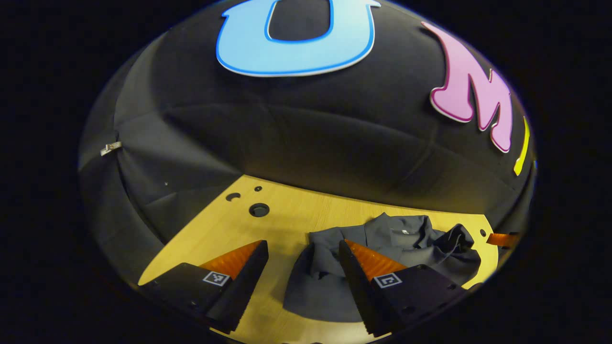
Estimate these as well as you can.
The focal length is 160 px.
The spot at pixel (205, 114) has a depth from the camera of 30.0 centimeters.
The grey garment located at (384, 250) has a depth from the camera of 25.8 centimeters.
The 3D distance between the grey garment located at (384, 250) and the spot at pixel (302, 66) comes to 41.9 centimeters.
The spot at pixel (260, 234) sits 30.6 centimeters from the camera.
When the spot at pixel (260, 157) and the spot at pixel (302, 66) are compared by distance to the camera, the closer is the spot at pixel (302, 66).
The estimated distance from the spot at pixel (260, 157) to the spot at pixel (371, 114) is 28.9 centimeters.
